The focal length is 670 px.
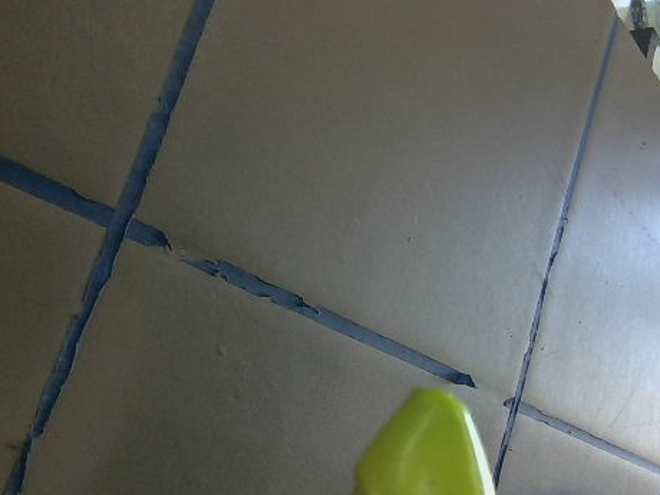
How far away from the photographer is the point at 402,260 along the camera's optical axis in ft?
1.52

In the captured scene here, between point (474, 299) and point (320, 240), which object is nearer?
point (320, 240)

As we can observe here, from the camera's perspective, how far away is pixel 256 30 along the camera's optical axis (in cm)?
36.9

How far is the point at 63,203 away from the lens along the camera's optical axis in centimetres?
29.9

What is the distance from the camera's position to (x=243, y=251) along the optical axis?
369 millimetres

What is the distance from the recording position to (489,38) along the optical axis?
521 mm

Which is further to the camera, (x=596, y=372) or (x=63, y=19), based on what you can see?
(x=596, y=372)

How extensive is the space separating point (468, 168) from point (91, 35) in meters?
0.30

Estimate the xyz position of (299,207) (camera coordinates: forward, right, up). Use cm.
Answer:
(39.5, -1.8, 2.4)

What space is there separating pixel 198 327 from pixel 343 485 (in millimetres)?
160

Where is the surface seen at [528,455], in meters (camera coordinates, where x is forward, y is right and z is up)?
(0.594, 0.179, -0.187)

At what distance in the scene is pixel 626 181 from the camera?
705mm

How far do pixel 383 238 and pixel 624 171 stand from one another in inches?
14.90

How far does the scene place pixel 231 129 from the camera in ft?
1.18

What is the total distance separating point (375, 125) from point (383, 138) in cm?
1.2

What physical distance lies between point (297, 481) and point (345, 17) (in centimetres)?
28.5

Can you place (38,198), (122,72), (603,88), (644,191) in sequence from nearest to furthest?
(38,198) → (122,72) → (603,88) → (644,191)

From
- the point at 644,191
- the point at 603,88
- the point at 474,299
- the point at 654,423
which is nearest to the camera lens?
the point at 474,299

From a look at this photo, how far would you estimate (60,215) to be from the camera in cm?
29.9

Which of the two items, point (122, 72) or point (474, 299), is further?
point (474, 299)

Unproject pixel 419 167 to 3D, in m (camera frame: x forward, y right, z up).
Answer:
(0.470, 0.063, 0.056)

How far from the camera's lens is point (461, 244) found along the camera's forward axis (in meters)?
0.51

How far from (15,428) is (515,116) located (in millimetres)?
434
